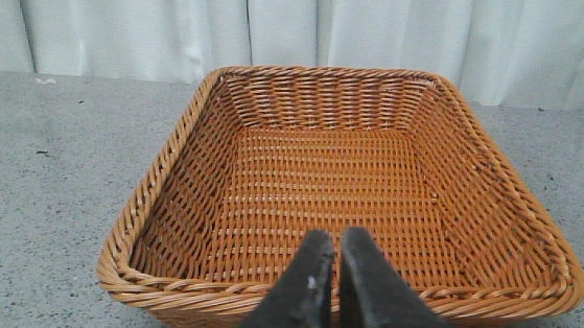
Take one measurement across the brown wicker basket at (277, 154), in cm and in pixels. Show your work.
Real size ~ 24.5 cm
Edges: (121, 213), (530, 193)
Size in the image = sqrt((530 - 121)**2 + (213 - 193)**2) = 409 px
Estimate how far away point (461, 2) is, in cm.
61.1
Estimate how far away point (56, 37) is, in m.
0.652
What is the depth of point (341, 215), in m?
0.388
